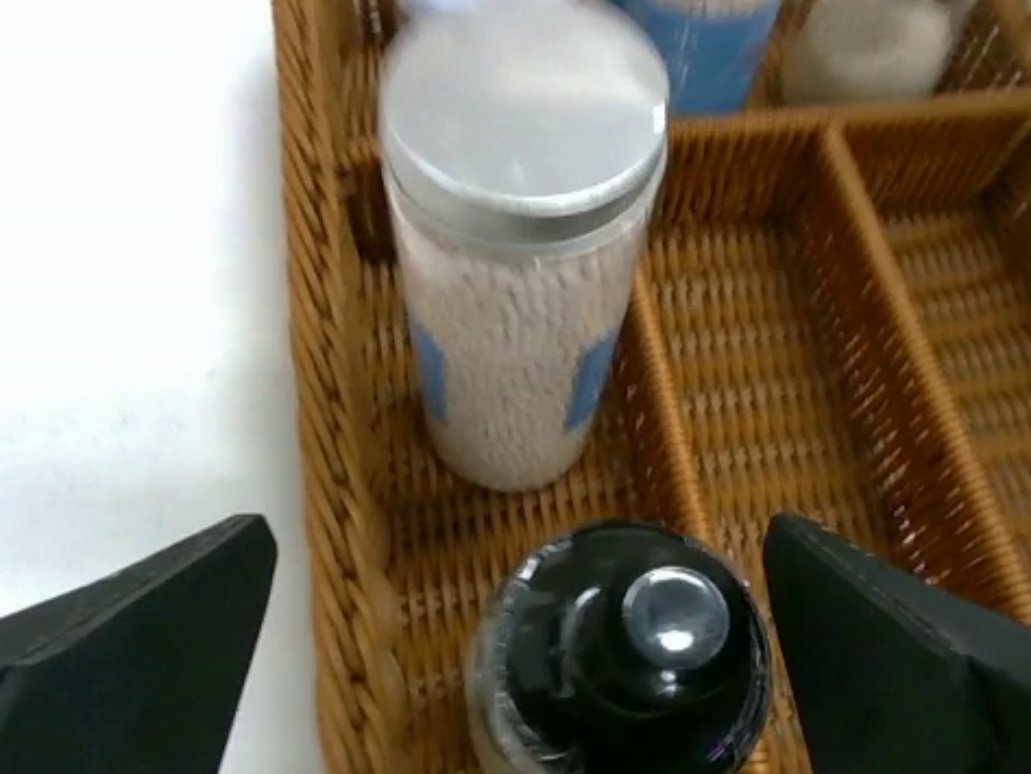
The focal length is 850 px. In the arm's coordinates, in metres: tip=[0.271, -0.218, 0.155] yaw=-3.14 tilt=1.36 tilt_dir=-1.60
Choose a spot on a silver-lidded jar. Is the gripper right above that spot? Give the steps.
Silver-lidded jar: pixel (522, 103)
Going straight down, the gripper lands at: (479, 686)
Gap right in the picture ≈ -0.002 m
Gap up in the picture ≈ 0.079 m
Picture right, in the arm's axes = (cos(yaw), sin(yaw)) = (cos(-3.14), sin(-3.14)) = (-1.000, -0.002)
Picture up, in the arm's axes = (-sin(yaw), cos(yaw)) = (0.002, -1.000)
Move = gap right × picture right + gap up × picture up = -0.002 × (-1.000, -0.002) + 0.079 × (0.002, -1.000) = (0.002, -0.079) m
New position = tip + move = (0.271, -0.218) + (0.002, -0.079) = (0.273, -0.297) m
Length of the move = √(0.002² + (-0.079)²) = 0.079 m
Lined up (within 0.02 m)? 0.079 ≥ 0.02, so no
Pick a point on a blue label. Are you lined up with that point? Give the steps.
Blue label: pixel (711, 53)
Going straight down, the gripper lands at: (479, 686)
Gap right in the picture ≈ 0.066 m
Gap up in the picture ≈ 0.185 m
Picture right, in the arm's axes = (cos(yaw), sin(yaw)) = (cos(-3.14), sin(-3.14)) = (-1.000, -0.002)
Picture up, in the arm's axes = (-sin(yaw), cos(yaw)) = (0.002, -1.000)
Move = gap right × picture right + gap up × picture up = 0.066 × (-1.000, -0.002) + 0.185 × (0.002, -1.000) = (-0.066, -0.185) m
New position = tip + move = (0.271, -0.218) + (-0.066, -0.185) = (0.205, -0.403) m
Length of the move = √((-0.066)² + (-0.185)²) = 0.196 m
Lined up (within 0.02 m)? 0.196 ≥ 0.02, so no
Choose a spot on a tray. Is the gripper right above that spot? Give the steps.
Tray: pixel (1029, 387)
Going straight down, the gripper lands at: (479, 686)
Gap right in the picture ≈ 0.205 m
Gap up in the picture ≈ 0.111 m
Picture right, in the arm's axes = (cos(yaw), sin(yaw)) = (cos(-3.14), sin(-3.14)) = (-1.000, -0.002)
Picture up, in the arm's axes = (-sin(yaw), cos(yaw)) = (0.002, -1.000)
Move = gap right × picture right + gap up × picture up = 0.205 × (-1.000, -0.002) + 0.111 × (0.002, -1.000) = (-0.205, -0.111) m
New position = tip + move = (0.271, -0.218) + (-0.205, -0.111) = (0.066, -0.329) m
Length of the move = √((-0.205)² + (-0.111)²) = 0.233 m
Lined up (within 0.02 m)? 0.233 ≥ 0.02, so no
